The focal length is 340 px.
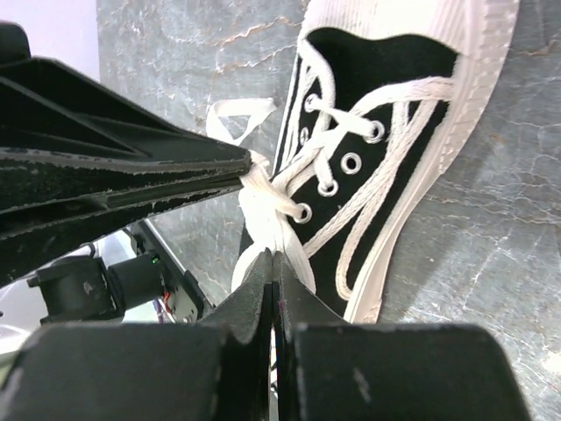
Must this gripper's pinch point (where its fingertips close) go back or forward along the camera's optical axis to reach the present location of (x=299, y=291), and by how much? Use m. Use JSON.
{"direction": "back", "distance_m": 0.052}

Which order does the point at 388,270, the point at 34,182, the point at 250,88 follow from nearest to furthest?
the point at 34,182, the point at 388,270, the point at 250,88

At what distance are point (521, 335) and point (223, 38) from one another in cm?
27.3

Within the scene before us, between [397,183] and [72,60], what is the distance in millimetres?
568

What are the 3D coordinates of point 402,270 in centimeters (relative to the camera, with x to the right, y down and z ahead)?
(7.1, 3.4, 19.5)

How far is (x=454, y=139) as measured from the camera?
135mm

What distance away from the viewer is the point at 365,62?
138 mm

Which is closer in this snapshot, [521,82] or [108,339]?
[108,339]

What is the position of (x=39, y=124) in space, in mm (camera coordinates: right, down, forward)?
(-73, -26, 103)

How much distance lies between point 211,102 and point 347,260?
210 millimetres

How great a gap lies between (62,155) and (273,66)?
180 millimetres

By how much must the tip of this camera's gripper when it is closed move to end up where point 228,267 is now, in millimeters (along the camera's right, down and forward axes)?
(-49, 36, 197)

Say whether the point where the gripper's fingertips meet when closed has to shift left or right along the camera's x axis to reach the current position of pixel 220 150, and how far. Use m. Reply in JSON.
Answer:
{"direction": "left", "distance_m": 0.019}

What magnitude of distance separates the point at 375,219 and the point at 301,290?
0.06 meters

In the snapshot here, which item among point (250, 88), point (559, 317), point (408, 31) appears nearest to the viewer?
point (408, 31)

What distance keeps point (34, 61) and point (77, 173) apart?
0.181ft

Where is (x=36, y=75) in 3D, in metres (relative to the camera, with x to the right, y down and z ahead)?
(-0.081, -0.045, 0.113)

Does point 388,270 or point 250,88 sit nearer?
point 388,270

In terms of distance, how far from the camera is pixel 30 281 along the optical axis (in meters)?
0.35

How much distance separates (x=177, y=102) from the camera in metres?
0.35

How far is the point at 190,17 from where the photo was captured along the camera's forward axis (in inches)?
11.61

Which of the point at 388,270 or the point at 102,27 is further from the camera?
the point at 102,27

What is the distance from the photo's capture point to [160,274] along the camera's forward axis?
0.45 metres

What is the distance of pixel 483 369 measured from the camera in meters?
0.03

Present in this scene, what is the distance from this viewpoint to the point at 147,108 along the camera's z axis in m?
0.40

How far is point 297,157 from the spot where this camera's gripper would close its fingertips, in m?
0.05

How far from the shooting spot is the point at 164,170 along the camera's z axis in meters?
0.10
